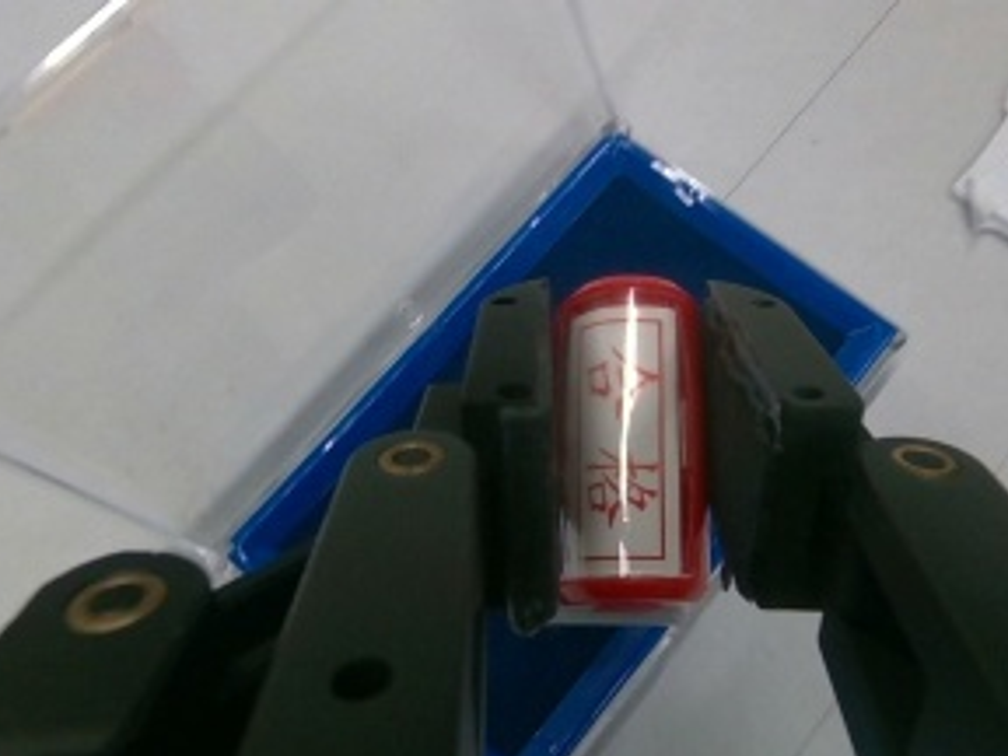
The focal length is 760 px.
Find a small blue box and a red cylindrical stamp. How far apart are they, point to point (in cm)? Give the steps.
Small blue box: pixel (628, 218), depth ~ 17.9 cm
Red cylindrical stamp: pixel (628, 320), depth ~ 10.7 cm
Offset in the image plane ~ 3.4 cm
Depth offset = 17.9 - 10.7 = 7.2 cm
Straight-line distance = sqrt(offset in the image plane**2 + depth offset**2) = sqrt(3.4**2 + 7.2**2) = 8.0 cm
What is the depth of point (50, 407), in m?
0.185
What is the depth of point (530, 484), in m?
0.086
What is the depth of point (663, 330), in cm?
10.8
